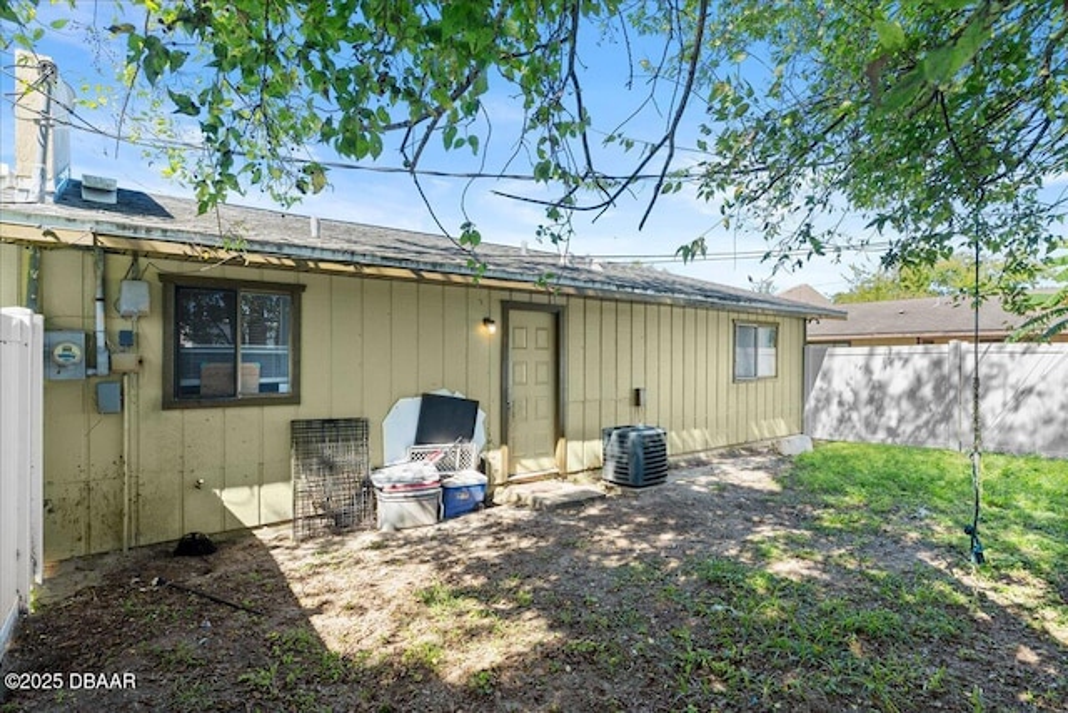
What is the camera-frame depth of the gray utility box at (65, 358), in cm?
396.5
